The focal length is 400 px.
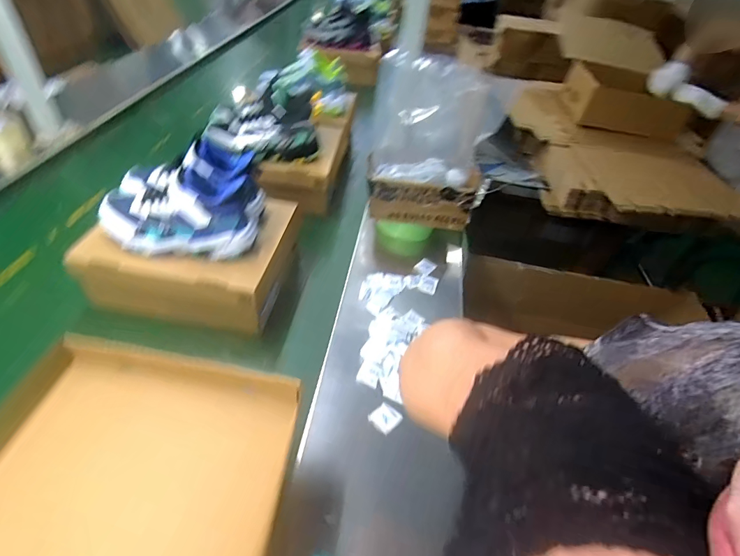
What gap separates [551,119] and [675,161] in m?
0.398

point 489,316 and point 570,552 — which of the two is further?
point 489,316

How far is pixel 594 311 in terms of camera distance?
1228mm

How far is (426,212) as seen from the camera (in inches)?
34.00

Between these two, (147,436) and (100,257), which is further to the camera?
(100,257)

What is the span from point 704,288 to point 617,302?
2.786ft

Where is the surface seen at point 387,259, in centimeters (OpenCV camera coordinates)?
(4.2, -4.3, 94.3)

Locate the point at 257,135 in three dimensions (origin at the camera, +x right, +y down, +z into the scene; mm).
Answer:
(-249, -315, 886)

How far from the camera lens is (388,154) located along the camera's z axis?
1.041 m

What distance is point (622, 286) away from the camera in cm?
112.5

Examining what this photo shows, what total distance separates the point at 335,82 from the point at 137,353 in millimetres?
916

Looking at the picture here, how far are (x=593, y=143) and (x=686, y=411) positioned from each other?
1.189 metres

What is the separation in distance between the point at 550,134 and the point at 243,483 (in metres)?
1.227

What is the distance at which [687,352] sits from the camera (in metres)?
0.209

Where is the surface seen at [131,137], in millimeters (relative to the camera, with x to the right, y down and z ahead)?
(-717, -423, 1207)

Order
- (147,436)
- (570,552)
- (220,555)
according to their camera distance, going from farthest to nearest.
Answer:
(147,436) > (220,555) > (570,552)

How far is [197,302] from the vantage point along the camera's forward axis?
2.206 feet

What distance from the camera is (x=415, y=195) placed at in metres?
0.836

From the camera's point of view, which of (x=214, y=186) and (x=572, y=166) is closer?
(x=214, y=186)

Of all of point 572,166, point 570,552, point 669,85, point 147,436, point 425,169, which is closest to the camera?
point 570,552

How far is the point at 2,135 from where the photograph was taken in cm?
103.4

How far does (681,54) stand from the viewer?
56.79 inches

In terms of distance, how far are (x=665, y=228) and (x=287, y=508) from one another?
1.244 metres
